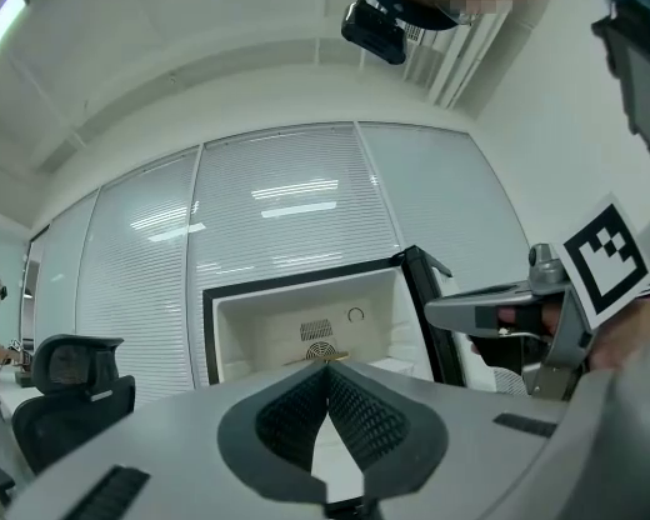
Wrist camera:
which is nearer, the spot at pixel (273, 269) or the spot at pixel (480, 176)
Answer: the spot at pixel (273, 269)
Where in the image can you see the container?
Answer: (309, 353)
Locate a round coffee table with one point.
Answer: not in the image
